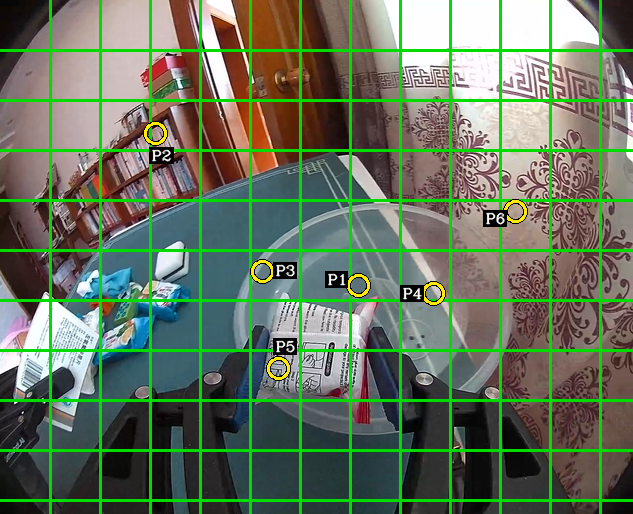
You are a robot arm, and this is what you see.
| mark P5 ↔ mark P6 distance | 28.8cm |
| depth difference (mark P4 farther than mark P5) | 9.8cm |
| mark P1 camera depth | 22.7cm |
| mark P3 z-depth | 22.8cm |
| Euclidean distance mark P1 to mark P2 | 148.5cm |
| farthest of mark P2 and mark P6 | mark P2 |
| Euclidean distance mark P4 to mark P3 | 15.9cm |
